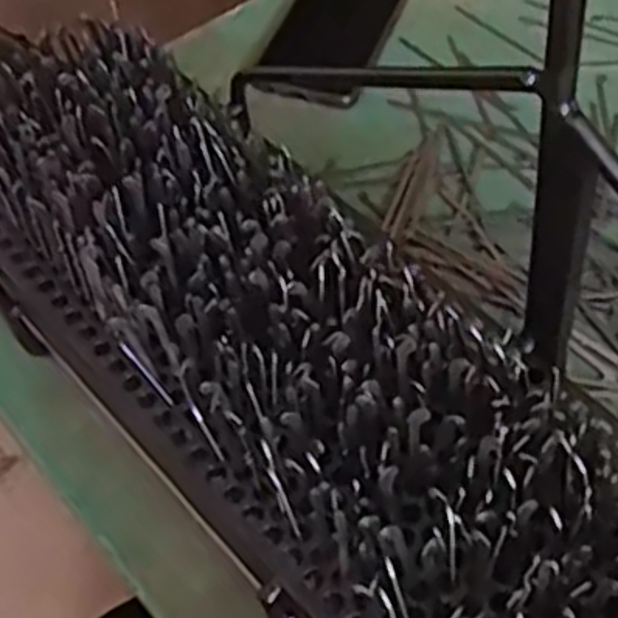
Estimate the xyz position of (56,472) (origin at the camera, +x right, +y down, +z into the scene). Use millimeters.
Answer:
(-129, 84, 513)

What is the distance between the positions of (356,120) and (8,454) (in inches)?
29.37

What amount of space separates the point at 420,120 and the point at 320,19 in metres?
0.120

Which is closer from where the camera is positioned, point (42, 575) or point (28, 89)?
point (28, 89)

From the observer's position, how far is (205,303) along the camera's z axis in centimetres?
39.1

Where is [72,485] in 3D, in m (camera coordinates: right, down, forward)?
(-0.118, 0.088, 0.500)

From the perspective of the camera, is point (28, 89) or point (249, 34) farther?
point (249, 34)

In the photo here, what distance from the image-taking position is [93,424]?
19.79 inches

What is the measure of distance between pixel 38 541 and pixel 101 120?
2.517 feet

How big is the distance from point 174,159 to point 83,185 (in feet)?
0.137

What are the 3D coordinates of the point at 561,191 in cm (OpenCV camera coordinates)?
(8.5, -4.0, 32.3)

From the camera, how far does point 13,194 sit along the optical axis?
1.481ft

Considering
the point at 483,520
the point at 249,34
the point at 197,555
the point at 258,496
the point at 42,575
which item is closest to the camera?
the point at 483,520

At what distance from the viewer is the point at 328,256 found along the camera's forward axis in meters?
0.398

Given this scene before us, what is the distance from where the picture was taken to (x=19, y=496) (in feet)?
3.836

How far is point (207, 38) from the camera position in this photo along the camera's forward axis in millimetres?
693

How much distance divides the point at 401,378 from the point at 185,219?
122mm

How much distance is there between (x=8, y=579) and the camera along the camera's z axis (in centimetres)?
110.6

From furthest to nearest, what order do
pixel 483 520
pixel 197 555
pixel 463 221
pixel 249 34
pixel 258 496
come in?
pixel 249 34 > pixel 463 221 > pixel 197 555 > pixel 258 496 > pixel 483 520

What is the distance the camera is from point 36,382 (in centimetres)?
53.1

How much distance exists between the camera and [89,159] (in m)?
0.449

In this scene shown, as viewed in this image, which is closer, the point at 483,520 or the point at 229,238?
the point at 483,520

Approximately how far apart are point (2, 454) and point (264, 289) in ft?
2.967
